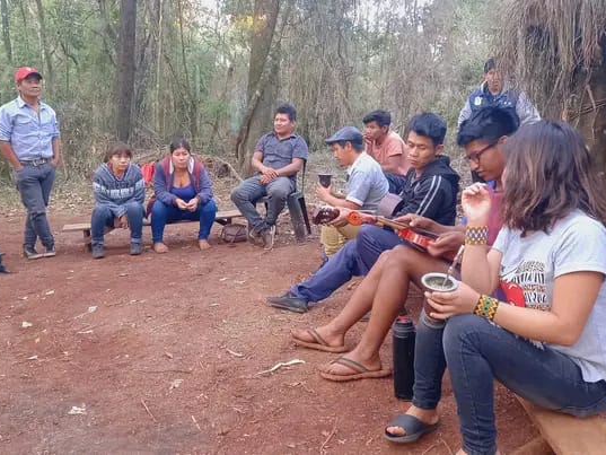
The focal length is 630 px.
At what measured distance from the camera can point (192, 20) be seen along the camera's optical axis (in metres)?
13.2

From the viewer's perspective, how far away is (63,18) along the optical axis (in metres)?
13.4

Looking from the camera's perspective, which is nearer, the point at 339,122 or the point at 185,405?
the point at 185,405

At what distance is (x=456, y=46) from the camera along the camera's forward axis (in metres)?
10.2

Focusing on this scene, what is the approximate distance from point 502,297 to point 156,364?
6.32 ft

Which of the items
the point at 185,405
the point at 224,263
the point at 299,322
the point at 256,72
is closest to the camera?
the point at 185,405

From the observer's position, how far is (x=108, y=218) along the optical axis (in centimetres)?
601

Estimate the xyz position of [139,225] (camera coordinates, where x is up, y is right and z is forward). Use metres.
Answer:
(0.02, -1.58, 6.04)

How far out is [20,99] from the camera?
5.92 m

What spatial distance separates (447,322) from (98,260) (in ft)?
14.5

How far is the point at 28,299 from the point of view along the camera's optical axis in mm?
4726

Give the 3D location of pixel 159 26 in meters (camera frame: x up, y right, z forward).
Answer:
(3.81, -2.72, 11.89)

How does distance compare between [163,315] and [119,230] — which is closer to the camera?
[163,315]

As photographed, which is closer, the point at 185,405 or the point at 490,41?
the point at 185,405

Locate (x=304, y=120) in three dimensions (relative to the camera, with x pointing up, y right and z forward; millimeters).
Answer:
(1911, 17, 11283)

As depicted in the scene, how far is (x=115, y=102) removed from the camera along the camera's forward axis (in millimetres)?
11181

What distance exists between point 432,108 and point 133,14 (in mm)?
5287

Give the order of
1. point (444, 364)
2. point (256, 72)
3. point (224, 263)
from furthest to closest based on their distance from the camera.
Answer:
1. point (256, 72)
2. point (224, 263)
3. point (444, 364)

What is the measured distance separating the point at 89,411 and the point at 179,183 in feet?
11.5

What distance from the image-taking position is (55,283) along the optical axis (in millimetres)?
5077

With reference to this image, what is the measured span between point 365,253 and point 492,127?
109 cm

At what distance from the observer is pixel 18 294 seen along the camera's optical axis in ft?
15.9

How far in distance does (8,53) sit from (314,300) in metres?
10.8
